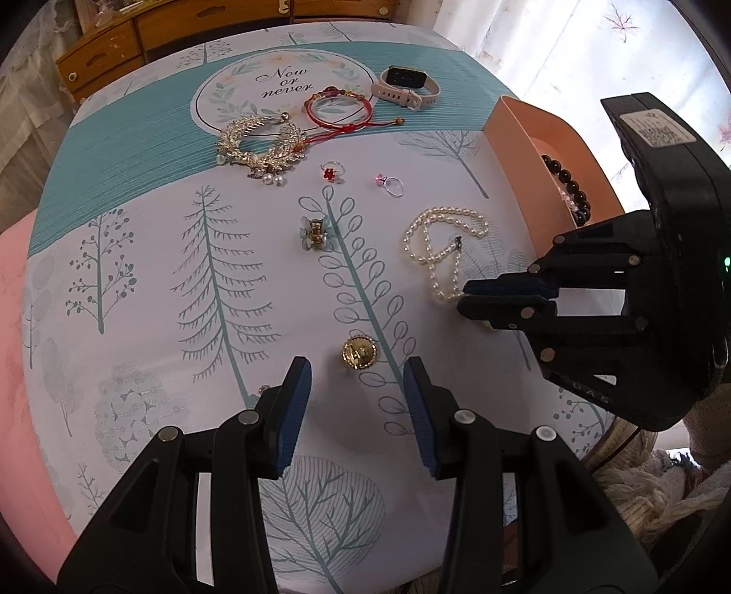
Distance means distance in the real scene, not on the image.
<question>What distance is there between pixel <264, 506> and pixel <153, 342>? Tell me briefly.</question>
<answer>Somewhere around 121 mm.</answer>
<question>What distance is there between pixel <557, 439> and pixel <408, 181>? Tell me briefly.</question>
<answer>Somewhere around 193 mm.</answer>
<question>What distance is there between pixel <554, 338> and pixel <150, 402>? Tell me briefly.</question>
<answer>Somewhere around 230 mm.</answer>
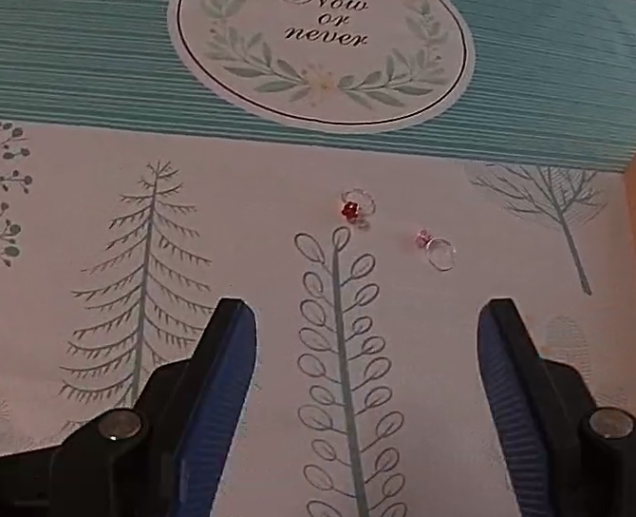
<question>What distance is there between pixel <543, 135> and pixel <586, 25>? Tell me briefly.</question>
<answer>Somewhere around 163 mm.</answer>
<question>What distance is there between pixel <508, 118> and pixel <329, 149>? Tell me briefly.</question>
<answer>Somewhere around 121 mm.</answer>
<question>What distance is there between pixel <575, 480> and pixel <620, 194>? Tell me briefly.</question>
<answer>Somewhere around 298 mm.</answer>
